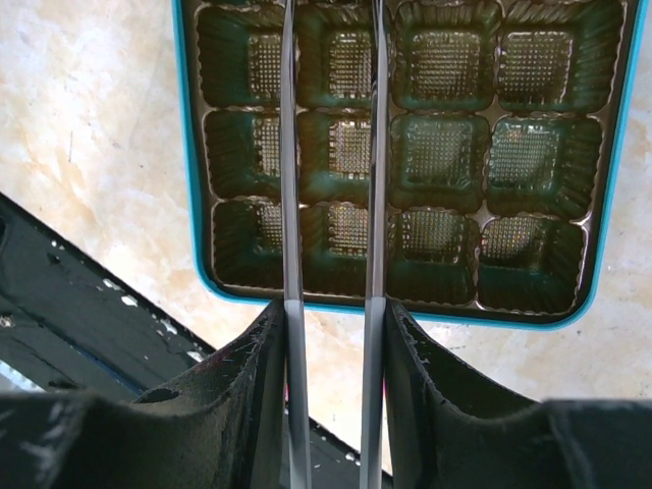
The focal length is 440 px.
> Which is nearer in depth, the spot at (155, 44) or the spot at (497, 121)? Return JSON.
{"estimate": "spot at (497, 121)"}
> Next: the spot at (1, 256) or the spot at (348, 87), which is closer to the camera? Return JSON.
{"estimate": "spot at (348, 87)"}
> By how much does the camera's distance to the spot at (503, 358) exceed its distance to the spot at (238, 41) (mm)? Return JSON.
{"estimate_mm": 47}
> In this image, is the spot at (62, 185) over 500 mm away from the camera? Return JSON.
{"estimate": false}
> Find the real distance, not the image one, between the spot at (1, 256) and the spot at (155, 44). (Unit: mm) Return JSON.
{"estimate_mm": 190}
